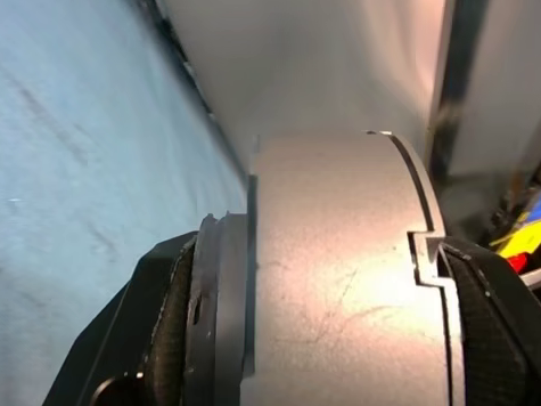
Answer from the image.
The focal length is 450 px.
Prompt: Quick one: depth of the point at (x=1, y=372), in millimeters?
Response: I'd estimate 128 mm.

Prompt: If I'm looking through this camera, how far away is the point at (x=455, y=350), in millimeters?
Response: I'd say 67 mm.

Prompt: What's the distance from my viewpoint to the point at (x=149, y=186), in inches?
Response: Maybe 12.2 in.

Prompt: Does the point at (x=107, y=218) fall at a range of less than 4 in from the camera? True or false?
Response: False

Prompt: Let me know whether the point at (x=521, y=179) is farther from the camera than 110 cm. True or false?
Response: False

